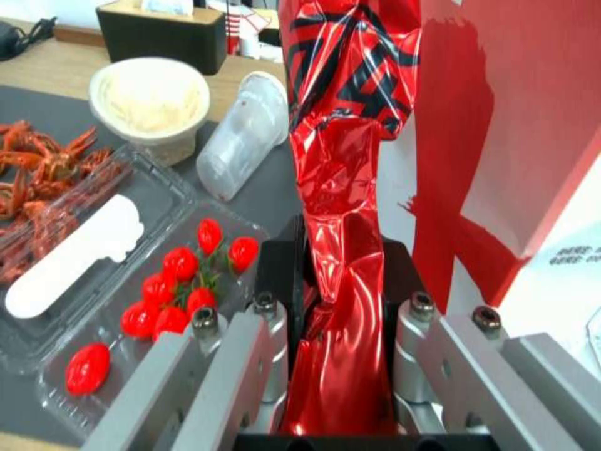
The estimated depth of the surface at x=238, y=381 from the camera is 0.06 m.
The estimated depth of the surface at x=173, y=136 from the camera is 0.37 m.
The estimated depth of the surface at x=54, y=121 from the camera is 0.49 m.
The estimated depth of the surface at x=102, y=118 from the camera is 0.38 m.
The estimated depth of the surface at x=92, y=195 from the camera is 0.35 m.
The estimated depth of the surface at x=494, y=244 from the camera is 0.16 m.
